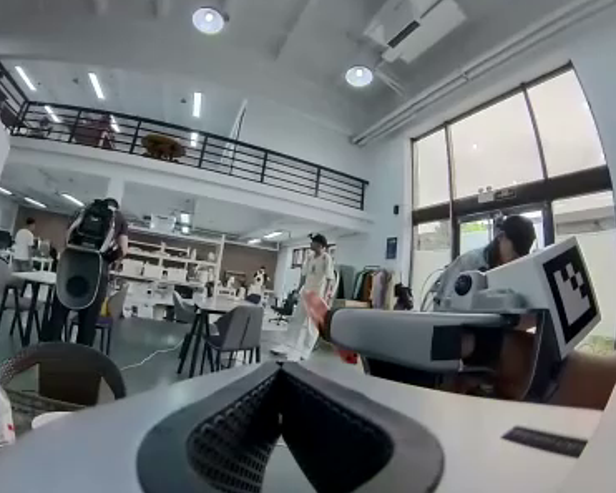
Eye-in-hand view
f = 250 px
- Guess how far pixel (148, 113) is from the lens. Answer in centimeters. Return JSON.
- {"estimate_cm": 585.9}
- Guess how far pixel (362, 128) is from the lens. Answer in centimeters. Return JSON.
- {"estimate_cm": 589.6}
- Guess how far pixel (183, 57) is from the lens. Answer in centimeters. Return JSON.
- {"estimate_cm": 393.9}
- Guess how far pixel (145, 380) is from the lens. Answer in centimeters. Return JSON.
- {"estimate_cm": 174.7}
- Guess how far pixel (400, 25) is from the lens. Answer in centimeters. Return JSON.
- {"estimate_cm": 287.1}
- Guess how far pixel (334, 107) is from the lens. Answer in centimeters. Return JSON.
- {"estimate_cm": 553.2}
